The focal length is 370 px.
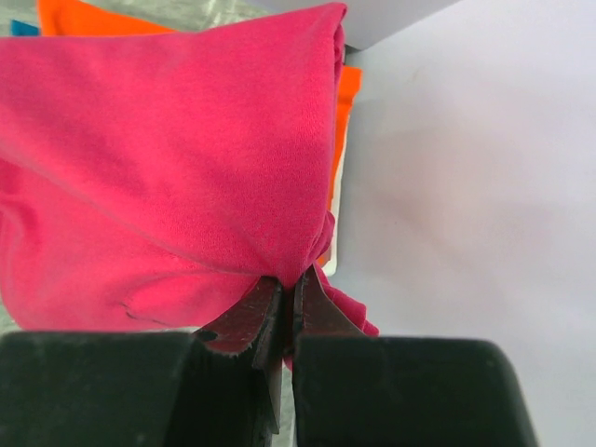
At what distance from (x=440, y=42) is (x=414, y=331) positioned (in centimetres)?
29.2

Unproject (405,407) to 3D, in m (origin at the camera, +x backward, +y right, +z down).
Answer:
(-0.030, 0.008, 0.015)

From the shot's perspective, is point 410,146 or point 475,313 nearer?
point 475,313

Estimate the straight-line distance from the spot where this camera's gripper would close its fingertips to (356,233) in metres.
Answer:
0.316

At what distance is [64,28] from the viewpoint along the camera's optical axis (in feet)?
0.868

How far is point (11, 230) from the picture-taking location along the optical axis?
20.1 centimetres

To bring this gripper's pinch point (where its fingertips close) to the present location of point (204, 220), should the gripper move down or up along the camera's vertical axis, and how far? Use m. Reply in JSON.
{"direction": "up", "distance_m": 0.019}

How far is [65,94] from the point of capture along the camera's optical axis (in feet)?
0.563

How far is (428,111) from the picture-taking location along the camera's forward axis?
14.67 inches

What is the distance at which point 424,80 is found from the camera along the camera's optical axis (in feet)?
1.254

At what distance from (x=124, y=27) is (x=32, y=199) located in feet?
0.535

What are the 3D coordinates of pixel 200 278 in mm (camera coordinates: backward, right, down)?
(-166, -47, 26)

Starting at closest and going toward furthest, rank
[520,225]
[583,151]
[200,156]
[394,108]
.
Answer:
[200,156] → [583,151] → [520,225] → [394,108]

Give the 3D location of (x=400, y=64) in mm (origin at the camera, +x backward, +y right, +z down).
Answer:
(-417, 109, -180)

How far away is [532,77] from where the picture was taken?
28.1cm

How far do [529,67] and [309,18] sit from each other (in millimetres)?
221

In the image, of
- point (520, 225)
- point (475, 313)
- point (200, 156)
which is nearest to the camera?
point (200, 156)

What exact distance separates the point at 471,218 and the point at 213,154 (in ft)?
0.821

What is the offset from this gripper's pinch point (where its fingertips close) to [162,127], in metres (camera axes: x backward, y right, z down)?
(-0.007, -0.056, -0.059)

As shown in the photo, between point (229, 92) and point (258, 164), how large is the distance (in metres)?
0.038

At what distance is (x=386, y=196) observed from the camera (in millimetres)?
417

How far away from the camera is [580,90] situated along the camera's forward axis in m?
0.250

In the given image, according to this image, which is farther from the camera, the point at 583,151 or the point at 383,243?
the point at 383,243

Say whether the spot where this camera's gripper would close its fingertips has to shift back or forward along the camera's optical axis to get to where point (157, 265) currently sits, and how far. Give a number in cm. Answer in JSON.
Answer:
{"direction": "forward", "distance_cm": 2.4}

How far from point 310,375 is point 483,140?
1.089 ft

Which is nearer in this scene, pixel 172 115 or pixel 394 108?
pixel 172 115

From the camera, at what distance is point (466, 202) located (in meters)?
0.323
